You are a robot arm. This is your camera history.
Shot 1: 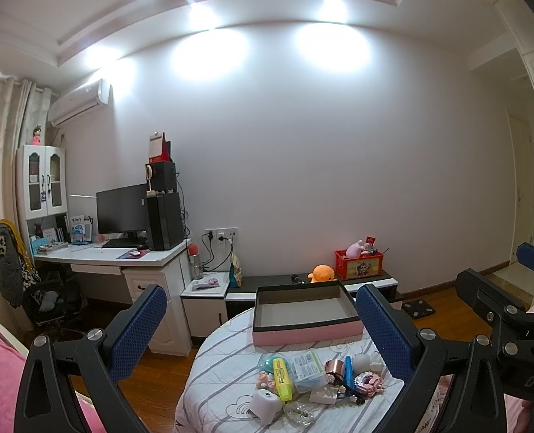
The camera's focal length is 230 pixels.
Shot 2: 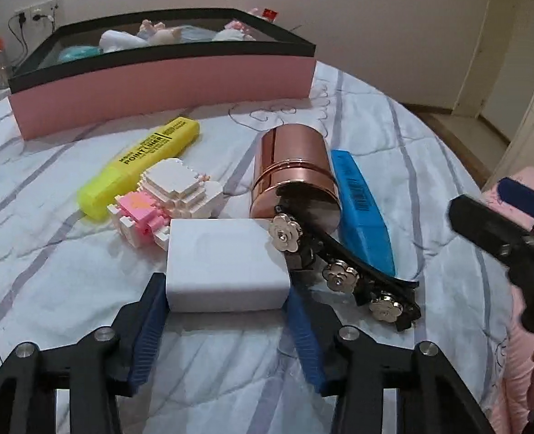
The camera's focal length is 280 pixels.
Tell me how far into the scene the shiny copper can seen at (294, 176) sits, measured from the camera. 0.12 m
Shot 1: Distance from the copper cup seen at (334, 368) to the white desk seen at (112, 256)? 1.48 m
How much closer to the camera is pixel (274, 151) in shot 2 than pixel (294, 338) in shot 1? 0.36 m
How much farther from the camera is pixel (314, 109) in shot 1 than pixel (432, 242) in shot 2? 1.41 m
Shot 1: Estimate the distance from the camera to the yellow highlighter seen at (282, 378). 0.34 m
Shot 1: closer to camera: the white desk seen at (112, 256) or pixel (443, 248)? the white desk seen at (112, 256)
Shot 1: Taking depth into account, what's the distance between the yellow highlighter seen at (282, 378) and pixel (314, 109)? 1.69 m
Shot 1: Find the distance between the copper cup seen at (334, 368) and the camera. 0.35 m
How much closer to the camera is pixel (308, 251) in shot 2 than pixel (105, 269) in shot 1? 1.06 m
